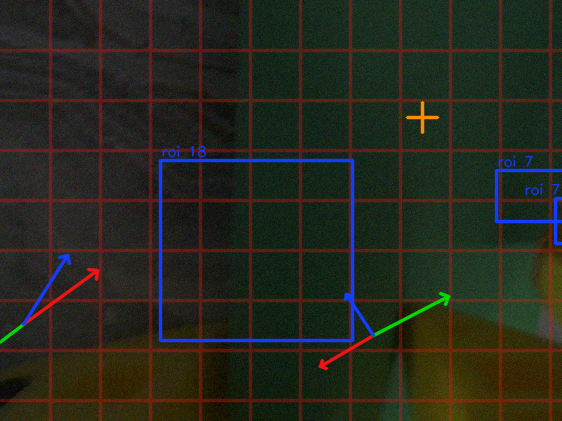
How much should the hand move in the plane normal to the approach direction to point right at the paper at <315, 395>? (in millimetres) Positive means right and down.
[1, 1]
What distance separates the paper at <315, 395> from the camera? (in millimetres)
81
